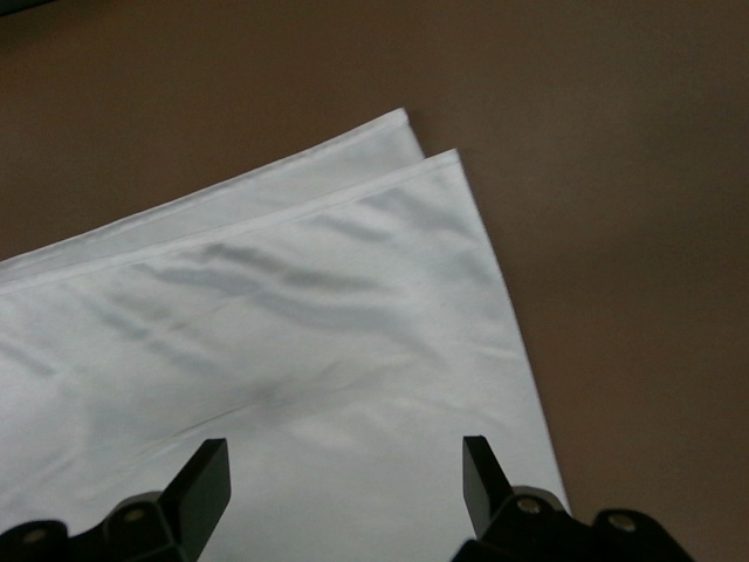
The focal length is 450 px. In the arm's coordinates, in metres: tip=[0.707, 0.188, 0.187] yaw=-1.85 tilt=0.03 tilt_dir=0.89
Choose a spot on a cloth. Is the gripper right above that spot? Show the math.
Cloth: at (331, 333)
Going straight down, the gripper lands at: (367, 335)
Error right in the image ≈ -0.028 m
Error up in the image ≈ 0.002 m
Image right, in the arm's axes = (cos(yaw), sin(yaw)) = (cos(-1.85), sin(-1.85)) = (-0.276, -0.961)
Image up, in the arm's axes = (-sin(yaw), cos(yaw)) = (0.961, -0.276)
Move = error right × image right + error up × image up = -0.028 × (-0.276, -0.961) + 0.002 × (0.961, -0.276) = (0.010, 0.026) m
Goal = tip + move = (0.707, 0.188) + (0.010, 0.026) = (0.717, 0.214) m
Distance to move = √(0.010² + 0.026²) = 0.028 m
Lined up (within 0.02 m)? 0.028 ≥ 0.02, so no
